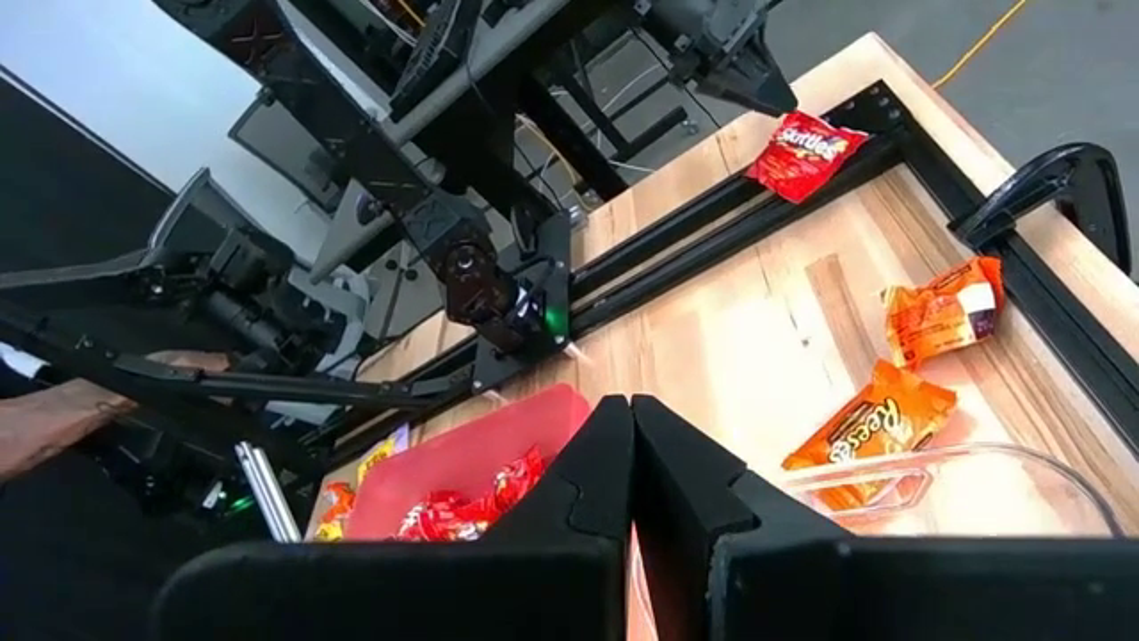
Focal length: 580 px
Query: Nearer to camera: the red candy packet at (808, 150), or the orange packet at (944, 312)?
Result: The nearer one is the orange packet.
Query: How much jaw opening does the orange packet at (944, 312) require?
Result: I'd put it at 1.6in.
